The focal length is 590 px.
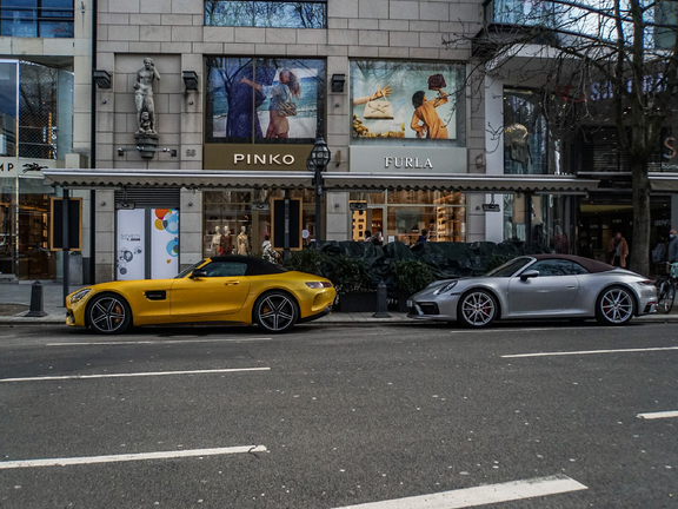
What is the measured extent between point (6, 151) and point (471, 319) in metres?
17.2

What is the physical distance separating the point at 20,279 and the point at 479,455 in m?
19.9

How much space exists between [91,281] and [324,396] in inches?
663

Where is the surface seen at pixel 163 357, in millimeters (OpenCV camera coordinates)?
(-2211, 1294, 7441)

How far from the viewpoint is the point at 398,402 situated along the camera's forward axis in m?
5.11

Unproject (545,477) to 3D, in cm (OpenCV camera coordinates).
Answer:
(121, 131, 344)

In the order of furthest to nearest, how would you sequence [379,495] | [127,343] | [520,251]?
[520,251] → [127,343] → [379,495]

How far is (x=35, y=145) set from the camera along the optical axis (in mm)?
20173

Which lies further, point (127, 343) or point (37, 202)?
point (37, 202)

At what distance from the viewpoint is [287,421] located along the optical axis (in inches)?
180

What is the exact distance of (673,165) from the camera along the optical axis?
68.2 feet

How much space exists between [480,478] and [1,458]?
9.87ft

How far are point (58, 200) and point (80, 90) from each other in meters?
7.62

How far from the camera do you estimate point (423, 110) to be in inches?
804

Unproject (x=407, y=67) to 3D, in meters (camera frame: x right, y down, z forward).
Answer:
(2.39, -6.48, 20.47)

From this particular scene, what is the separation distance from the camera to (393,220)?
2042cm

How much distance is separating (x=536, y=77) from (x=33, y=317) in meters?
16.6

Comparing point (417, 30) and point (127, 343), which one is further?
point (417, 30)

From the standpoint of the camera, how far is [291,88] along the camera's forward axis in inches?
796

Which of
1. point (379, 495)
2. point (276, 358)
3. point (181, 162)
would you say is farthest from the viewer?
point (181, 162)

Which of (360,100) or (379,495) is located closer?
(379,495)

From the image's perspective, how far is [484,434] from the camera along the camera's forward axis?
4.23 meters

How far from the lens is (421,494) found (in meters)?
3.21
